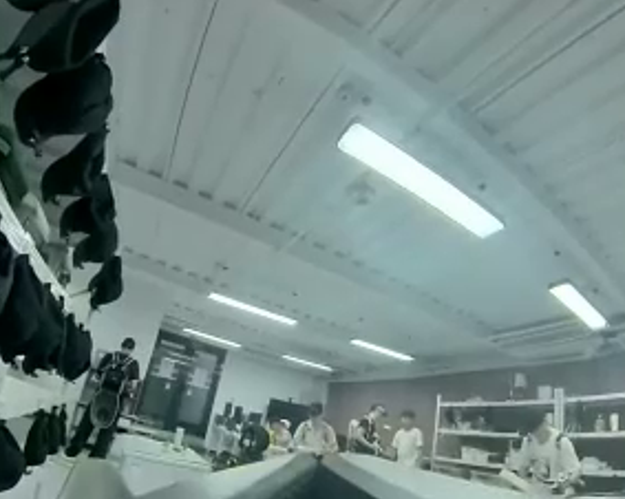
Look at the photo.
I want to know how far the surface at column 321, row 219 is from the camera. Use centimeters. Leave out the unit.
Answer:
292
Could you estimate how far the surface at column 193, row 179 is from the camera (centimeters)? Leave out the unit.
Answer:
274
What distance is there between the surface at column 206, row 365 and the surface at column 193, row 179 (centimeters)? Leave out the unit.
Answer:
303
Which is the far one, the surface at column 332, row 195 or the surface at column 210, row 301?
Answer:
surface at column 210, row 301
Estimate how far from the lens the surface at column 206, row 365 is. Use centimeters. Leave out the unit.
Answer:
461
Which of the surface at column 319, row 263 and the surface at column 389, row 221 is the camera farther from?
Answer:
surface at column 319, row 263
